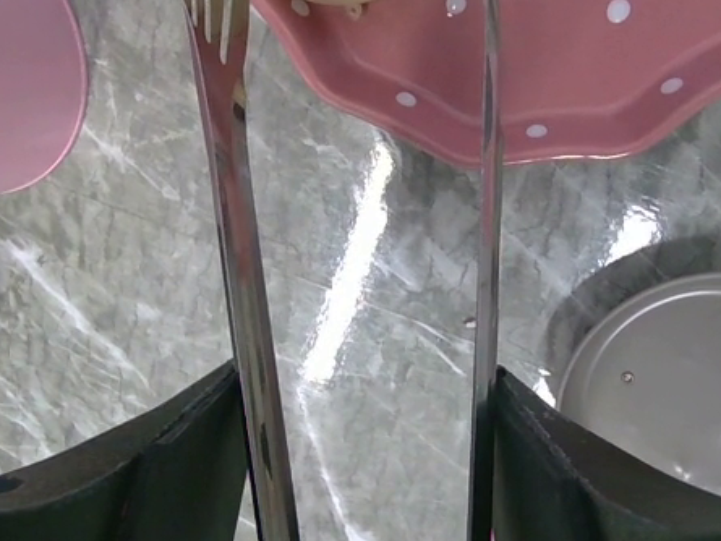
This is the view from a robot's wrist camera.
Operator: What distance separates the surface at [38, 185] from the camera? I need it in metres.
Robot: about 0.265 m
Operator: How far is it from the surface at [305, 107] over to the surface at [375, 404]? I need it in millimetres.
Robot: about 123 mm
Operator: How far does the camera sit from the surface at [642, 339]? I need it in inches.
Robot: about 9.1 in
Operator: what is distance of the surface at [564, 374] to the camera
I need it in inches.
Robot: about 8.9 in
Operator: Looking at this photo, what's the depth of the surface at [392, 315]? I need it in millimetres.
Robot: about 252 mm
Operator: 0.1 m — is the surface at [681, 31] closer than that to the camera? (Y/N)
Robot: N
